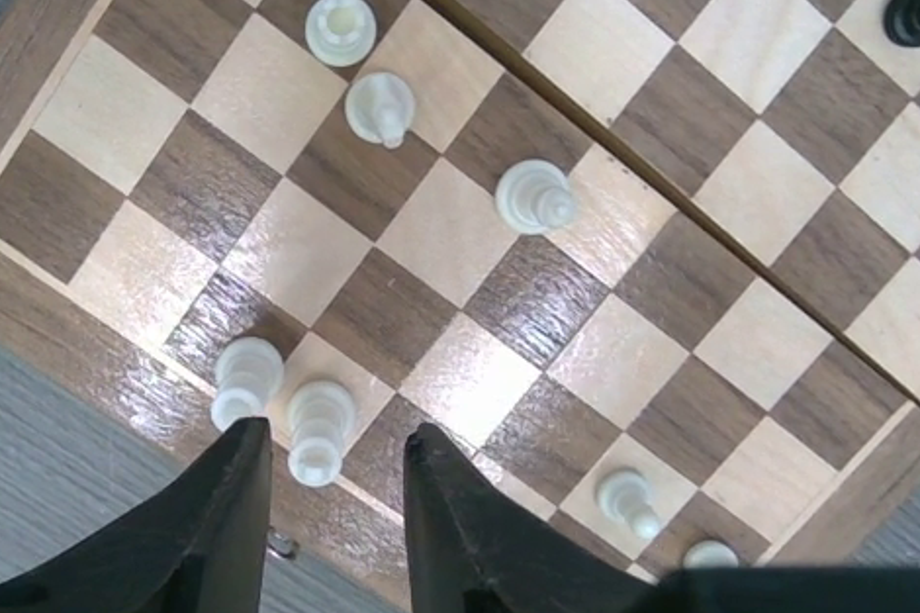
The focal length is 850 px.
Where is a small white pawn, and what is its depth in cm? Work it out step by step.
Position in the image: (320, 404)
Edges: (322, 380), (322, 486)
Span in pixels = 486 - 380 = 106 px
Physical span ≈ 3.1 cm
Distance = focal length × physical span / span in pixels = 850 × 3.1 / 106 = 24.9 cm
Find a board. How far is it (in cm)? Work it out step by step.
Position in the image: (147, 208)
Edges: (276, 526), (556, 110)
Span in pixels = √((556 - 276)² + (526 - 110)²) = 501 px
Physical span ≈ 14.2 cm
Distance = focal length × physical span / span in pixels = 850 × 14.2 / 501 = 24.1 cm
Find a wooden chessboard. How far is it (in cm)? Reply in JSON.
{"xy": [654, 0], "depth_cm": 21.9}
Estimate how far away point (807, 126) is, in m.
0.227
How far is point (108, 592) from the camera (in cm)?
7.3
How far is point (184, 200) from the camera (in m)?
0.228
